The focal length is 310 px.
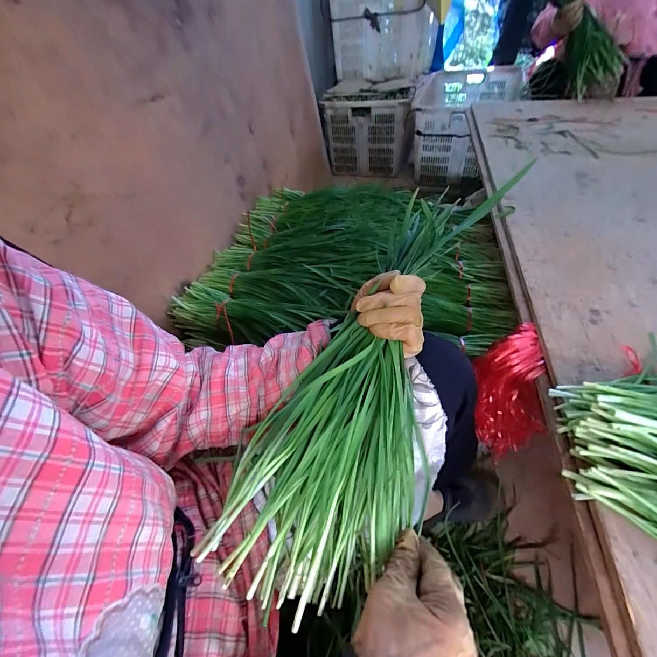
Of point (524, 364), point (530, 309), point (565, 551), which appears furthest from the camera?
point (565, 551)

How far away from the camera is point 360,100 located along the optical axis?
1426 mm

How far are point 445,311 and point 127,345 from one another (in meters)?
0.592

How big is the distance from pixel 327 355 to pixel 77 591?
228 millimetres

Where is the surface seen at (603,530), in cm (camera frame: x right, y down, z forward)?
(25.4, 18.6, 28.7)

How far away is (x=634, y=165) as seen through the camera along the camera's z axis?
0.724 metres

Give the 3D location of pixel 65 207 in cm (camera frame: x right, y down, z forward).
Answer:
(-39.5, -18.2, 46.7)

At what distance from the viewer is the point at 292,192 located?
105.2 cm

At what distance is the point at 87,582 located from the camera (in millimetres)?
177

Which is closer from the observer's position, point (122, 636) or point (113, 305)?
point (122, 636)

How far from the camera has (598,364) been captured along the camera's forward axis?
0.399 m

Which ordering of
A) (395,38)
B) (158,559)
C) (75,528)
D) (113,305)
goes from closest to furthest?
(75,528)
(158,559)
(113,305)
(395,38)

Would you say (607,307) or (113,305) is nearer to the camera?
(113,305)

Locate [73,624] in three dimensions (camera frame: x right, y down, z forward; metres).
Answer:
(-0.137, 0.159, 0.167)

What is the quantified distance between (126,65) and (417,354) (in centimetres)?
73.5

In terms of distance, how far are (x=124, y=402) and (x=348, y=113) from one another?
1.646 metres

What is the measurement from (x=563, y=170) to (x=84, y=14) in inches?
38.65

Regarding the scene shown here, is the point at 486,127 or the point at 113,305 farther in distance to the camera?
the point at 486,127

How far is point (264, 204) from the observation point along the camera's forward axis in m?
0.990

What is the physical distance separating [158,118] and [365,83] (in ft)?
4.133

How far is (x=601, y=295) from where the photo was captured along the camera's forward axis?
0.472 metres

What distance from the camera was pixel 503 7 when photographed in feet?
5.228

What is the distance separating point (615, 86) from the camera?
115.0 centimetres
